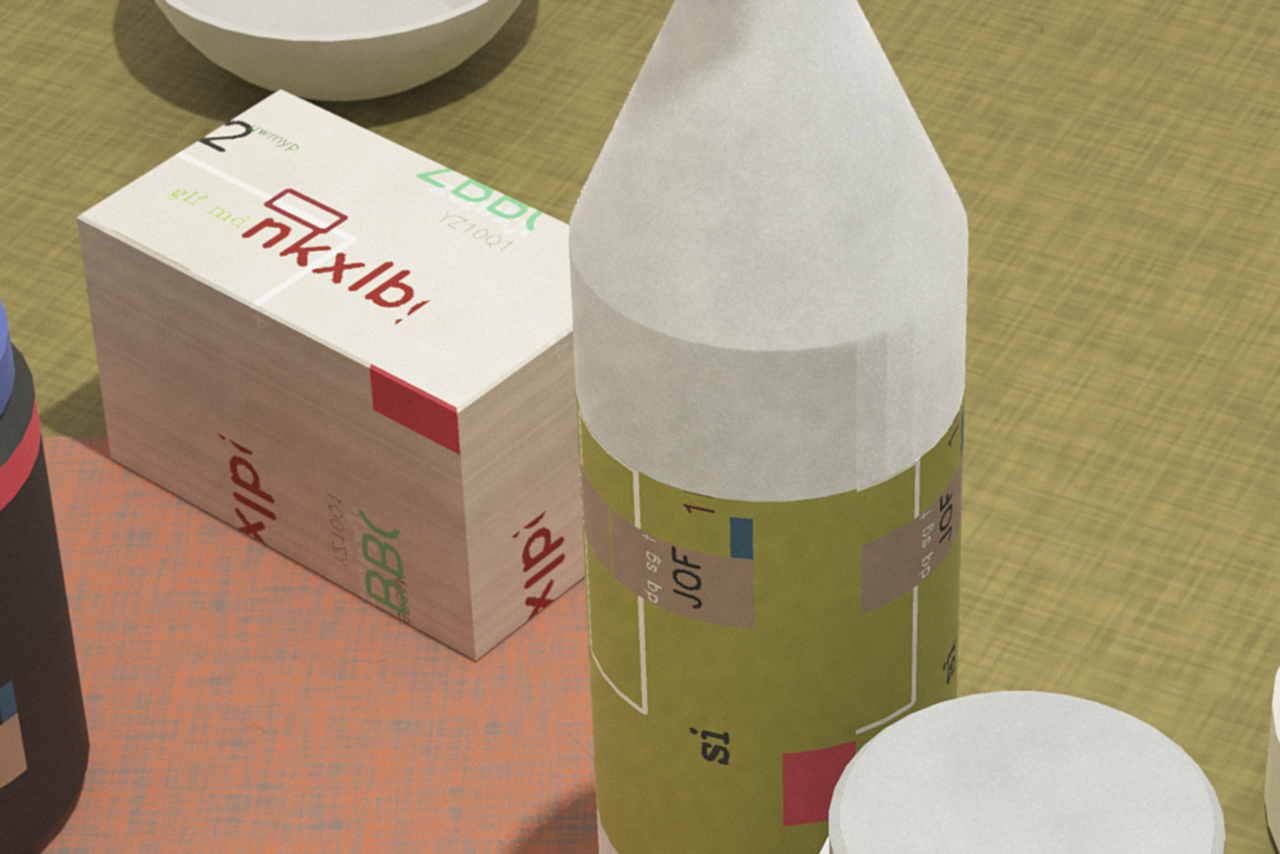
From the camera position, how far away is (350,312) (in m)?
0.927

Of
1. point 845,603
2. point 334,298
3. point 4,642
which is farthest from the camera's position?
point 334,298

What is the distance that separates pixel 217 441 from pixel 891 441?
26.6cm

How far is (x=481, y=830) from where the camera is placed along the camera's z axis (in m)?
0.899

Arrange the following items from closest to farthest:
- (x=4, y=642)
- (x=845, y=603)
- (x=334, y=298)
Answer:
1. (x=845, y=603)
2. (x=4, y=642)
3. (x=334, y=298)

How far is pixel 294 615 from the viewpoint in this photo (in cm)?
95.9

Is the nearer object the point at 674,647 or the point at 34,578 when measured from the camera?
the point at 674,647

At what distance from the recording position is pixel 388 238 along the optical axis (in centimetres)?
95.0

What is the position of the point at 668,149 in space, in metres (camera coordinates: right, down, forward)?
(0.005, -0.051, 0.726)

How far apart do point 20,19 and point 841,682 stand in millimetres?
484

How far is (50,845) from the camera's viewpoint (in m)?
0.899

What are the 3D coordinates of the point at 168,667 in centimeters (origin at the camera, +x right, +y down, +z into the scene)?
(-11.2, 5.7, 94.6)

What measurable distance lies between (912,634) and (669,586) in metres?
0.051

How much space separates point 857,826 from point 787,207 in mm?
113

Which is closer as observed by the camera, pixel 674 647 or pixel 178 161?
pixel 674 647

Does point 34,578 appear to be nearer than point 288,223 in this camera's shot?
Yes

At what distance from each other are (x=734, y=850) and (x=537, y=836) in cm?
9.8

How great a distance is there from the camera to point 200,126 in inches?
44.43

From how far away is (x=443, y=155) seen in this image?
1.113 metres

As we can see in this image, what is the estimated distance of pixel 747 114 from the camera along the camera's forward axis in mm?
718

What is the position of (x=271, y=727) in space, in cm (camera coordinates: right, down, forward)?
(-8.6, 7.0, 92.8)

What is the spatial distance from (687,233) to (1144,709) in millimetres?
247

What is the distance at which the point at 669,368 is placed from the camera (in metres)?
0.738
